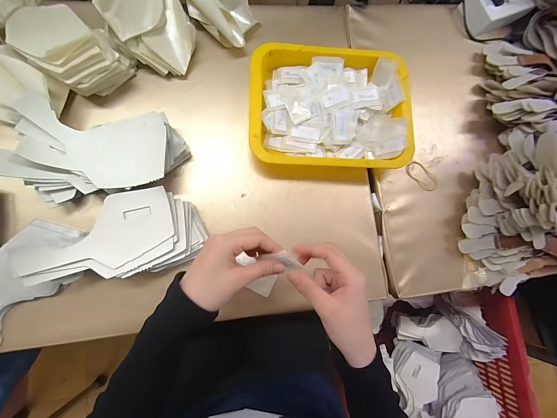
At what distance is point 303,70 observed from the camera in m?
0.420

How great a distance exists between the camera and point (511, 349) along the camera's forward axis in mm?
606

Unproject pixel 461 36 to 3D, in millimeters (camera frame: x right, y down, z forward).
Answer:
(353, -333, 494)

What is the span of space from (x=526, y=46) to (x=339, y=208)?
50.3cm

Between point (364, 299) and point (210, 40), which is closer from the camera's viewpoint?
point (364, 299)

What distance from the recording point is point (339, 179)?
1.407 ft

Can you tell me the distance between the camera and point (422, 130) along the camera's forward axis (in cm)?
44.6

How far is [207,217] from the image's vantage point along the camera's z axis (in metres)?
0.393

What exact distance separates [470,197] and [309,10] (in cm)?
42.9

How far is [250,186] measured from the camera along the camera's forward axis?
40.8 centimetres

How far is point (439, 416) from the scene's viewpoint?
62.7 cm

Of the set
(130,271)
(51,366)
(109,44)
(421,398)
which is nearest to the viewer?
(130,271)

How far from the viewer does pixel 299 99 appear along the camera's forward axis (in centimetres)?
40.8

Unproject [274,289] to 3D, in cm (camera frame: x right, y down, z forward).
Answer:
(-0.6, 12.1, 38.5)

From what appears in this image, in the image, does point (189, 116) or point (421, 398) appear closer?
point (189, 116)

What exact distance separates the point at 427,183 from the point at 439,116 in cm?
12.2

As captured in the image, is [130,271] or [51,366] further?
[51,366]

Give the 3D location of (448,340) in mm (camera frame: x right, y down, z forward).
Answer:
(459, 355, 690)

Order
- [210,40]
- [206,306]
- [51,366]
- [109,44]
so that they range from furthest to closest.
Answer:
[51,366] > [210,40] > [109,44] > [206,306]

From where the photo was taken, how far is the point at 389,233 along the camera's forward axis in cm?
41.8

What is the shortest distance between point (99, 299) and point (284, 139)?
0.356 meters

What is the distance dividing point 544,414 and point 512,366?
113.0cm

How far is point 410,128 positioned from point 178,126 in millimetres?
363
